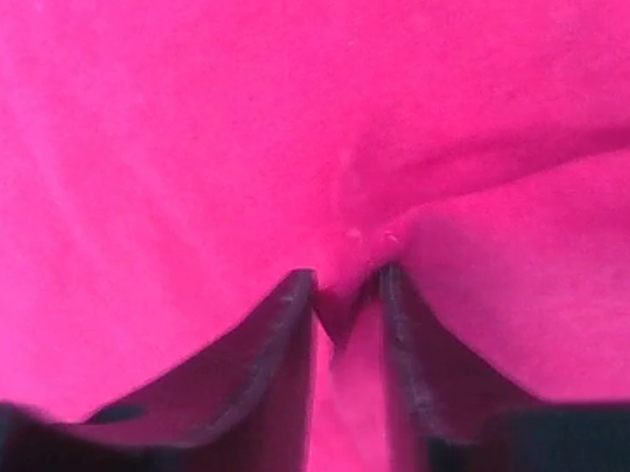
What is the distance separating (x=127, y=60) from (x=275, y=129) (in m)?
0.04

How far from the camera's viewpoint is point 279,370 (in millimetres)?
93

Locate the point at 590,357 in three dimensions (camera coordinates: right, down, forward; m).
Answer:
(0.066, 0.029, 0.162)

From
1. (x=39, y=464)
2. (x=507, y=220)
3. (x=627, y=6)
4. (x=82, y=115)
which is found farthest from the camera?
(x=82, y=115)

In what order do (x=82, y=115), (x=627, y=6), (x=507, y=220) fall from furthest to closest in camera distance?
(x=82, y=115)
(x=507, y=220)
(x=627, y=6)

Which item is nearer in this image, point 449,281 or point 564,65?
point 564,65

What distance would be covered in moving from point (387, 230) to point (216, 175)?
4.4 centimetres

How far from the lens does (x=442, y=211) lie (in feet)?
0.52

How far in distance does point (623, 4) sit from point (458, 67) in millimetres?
34

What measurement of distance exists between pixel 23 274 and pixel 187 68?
0.09 meters

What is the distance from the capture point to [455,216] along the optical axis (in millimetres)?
156

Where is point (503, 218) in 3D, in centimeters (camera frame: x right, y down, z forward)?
(4.3, -0.4, 15.3)

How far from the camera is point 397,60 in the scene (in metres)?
0.14

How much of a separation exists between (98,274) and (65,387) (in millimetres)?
46

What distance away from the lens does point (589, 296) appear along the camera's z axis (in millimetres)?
156

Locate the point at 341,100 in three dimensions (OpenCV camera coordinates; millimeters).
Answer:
(6, -30, 152)

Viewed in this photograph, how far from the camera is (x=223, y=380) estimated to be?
3.46 inches

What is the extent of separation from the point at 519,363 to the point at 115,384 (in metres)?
0.12

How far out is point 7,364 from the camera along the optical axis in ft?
0.73

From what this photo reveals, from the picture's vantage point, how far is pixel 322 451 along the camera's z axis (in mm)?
202

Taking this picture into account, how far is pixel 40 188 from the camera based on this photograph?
0.19 meters

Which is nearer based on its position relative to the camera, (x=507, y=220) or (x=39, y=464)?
(x=39, y=464)

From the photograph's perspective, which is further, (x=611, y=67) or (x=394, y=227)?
(x=394, y=227)
